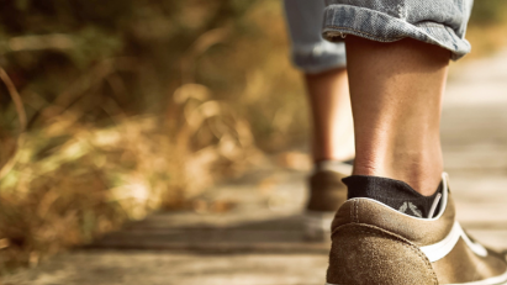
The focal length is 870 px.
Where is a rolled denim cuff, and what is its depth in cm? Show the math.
Pixel: (389, 28)
Opposite edges: (325, 17), (470, 45)
Size in the image = √((470 - 325)² + (45 - 17)²) = 148 px
True size ≈ 11.6 cm
Depth = focal length · true size / size in the image = 870 · 11.6 / 148 = 68.2 cm
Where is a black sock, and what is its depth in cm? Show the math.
Pixel: (392, 194)
Opposite edges: (342, 180), (438, 204)
Size in the image = √((438 - 342)² + (204 - 180)²) = 99 px
True size ≈ 7.9 cm
Depth = focal length · true size / size in the image = 870 · 7.9 / 99 = 69.4 cm
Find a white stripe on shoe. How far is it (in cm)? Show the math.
Pixel: (450, 244)
Opposite edges: (420, 249), (485, 248)
Size in the image = √((485 - 420)² + (249 - 248)²) = 65 px
True size ≈ 5.3 cm
Depth = focal length · true size / size in the image = 870 · 5.3 / 65 = 70.9 cm
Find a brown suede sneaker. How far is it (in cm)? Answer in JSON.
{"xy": [411, 273], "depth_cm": 66.8}
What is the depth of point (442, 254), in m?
0.696
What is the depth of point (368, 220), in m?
0.670
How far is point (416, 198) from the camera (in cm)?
70.3
